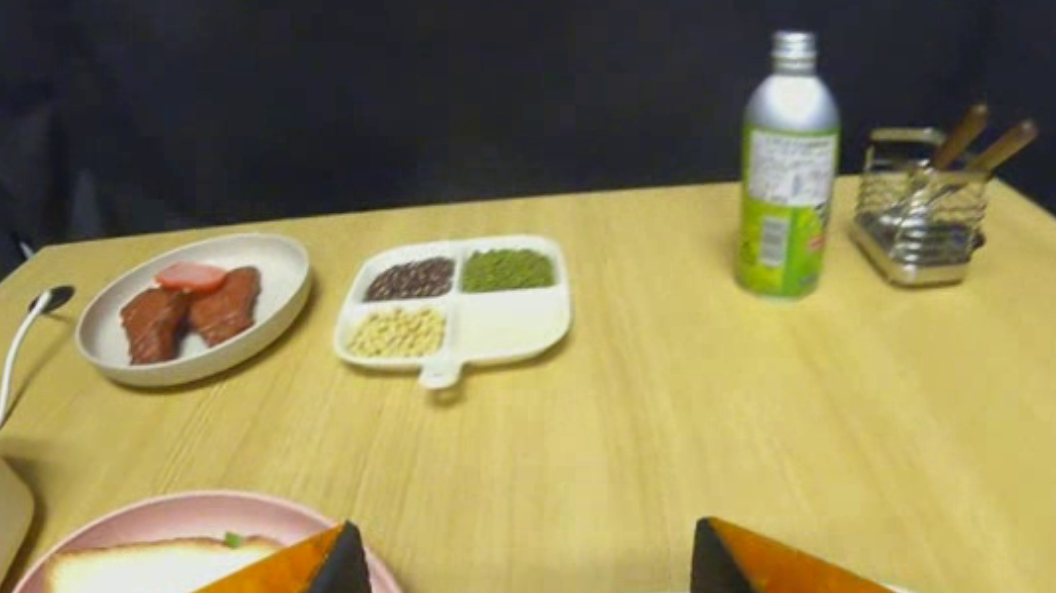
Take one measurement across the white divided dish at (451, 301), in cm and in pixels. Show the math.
Physical span ~ 17.2 cm
Edge pixels: (336, 325), (571, 304)
Span in the image = sqrt((571 - 336)**2 + (325 - 304)**2) = 236 px
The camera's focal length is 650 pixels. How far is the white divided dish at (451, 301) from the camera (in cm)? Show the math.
Distance = focal length * physical span / span in the image = 650 * 17.2 / 236 = 47.4 cm
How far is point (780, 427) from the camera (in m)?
0.340
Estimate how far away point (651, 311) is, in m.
0.464
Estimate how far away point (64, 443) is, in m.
0.351
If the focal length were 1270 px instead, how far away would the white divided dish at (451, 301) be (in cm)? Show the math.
Distance = focal length * physical span / span in the image = 1270 * 17.2 / 236 = 92.6 cm
